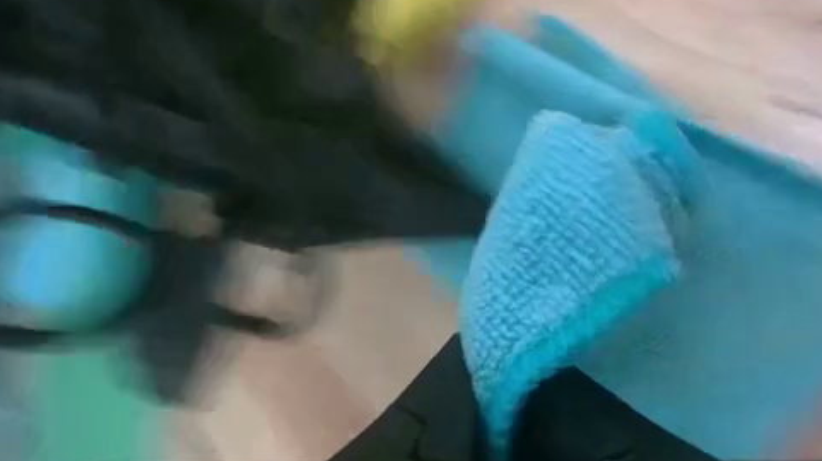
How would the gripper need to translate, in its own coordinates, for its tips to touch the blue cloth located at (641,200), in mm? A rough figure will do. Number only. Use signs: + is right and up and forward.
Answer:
+26, +32, -4
